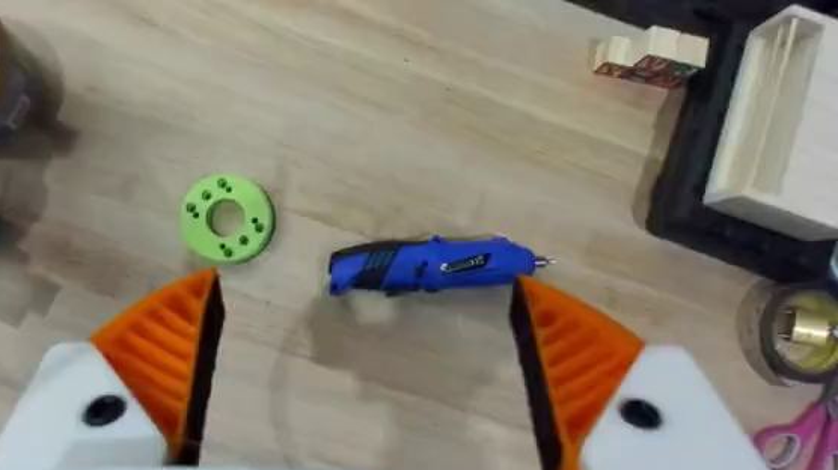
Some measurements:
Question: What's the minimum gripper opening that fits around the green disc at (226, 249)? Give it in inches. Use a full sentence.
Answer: The physical width of the green disc at (226, 249) comes out to 3.5 inches.

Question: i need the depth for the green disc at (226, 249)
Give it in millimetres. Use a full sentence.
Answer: The z-distance from the camera to the green disc at (226, 249) is 536 millimetres.

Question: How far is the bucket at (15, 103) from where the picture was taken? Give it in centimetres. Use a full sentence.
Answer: The bucket at (15, 103) appears at a camera distance of 49.8 centimetres.

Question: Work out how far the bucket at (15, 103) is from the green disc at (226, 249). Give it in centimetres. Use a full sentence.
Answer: Measured point to point, the bucket at (15, 103) and the green disc at (226, 249) are 22.8 centimetres apart.

